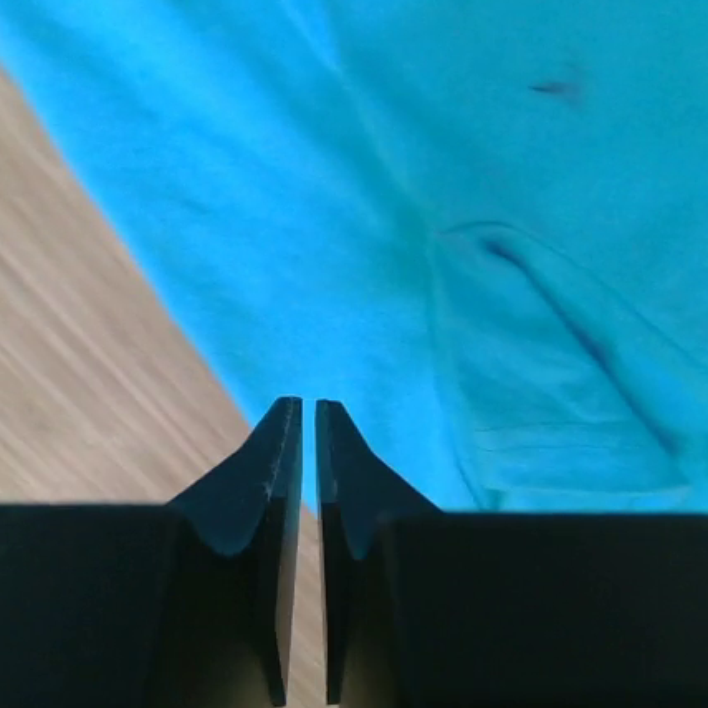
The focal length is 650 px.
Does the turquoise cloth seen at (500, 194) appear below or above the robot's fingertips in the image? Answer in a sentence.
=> In the image, the turquoise cloth seen at (500, 194) is above the robot's fingertips.
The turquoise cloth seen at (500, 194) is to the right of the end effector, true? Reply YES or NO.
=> YES.
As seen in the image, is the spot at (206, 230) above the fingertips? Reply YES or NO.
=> YES.
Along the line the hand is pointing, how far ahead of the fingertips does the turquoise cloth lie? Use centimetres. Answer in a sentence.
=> The fingertips would draw level with the turquoise cloth after a forward move of 4.8 centimetres.
